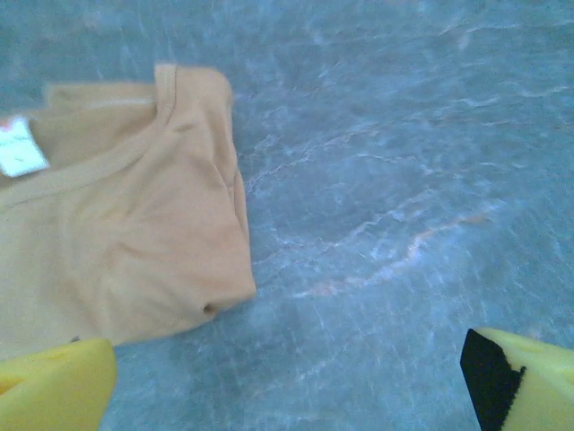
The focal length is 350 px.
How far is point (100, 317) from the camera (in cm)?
19.9
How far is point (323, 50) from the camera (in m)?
0.30
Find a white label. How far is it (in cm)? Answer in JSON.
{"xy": [20, 146], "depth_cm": 20.1}
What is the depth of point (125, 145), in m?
0.21
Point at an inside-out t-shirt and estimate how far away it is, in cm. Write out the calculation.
Location: (117, 242)
Opposite edges: (96, 82), (131, 340)
Size in the image = √((131 − 96)² + (340 − 82)²) = 260 px
Actual size ≈ 16.1 cm
Distance = focal length × actual size / size in the image = 350 × 16.1 / 260 = 21.7 cm
